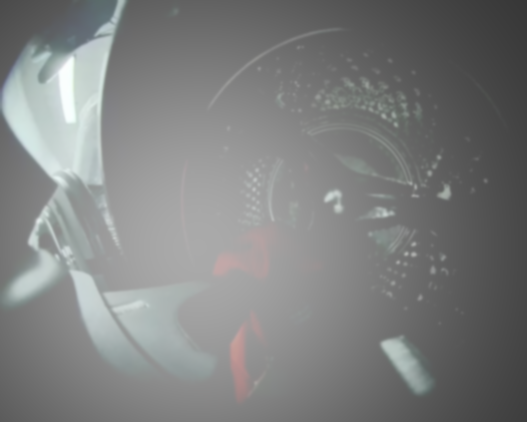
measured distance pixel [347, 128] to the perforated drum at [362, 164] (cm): 11.7
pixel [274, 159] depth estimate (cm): 43.8
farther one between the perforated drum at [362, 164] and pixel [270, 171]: pixel [270, 171]
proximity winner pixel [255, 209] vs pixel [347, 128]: pixel [347, 128]
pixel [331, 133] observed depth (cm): 31.8
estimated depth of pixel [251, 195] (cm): 43.6
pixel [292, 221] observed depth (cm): 46.6
